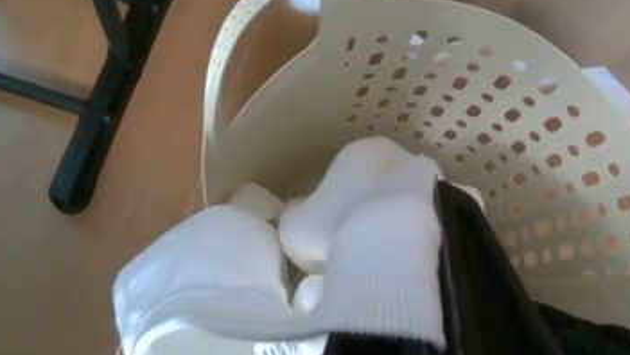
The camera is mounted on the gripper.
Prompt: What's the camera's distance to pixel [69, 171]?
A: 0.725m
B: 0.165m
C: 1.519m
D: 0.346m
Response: A

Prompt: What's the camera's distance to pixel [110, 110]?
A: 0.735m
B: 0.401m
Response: A

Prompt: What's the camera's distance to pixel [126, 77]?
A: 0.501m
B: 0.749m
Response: B

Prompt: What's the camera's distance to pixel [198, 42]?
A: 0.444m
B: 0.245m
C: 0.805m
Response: C

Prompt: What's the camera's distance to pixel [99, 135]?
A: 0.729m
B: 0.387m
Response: A

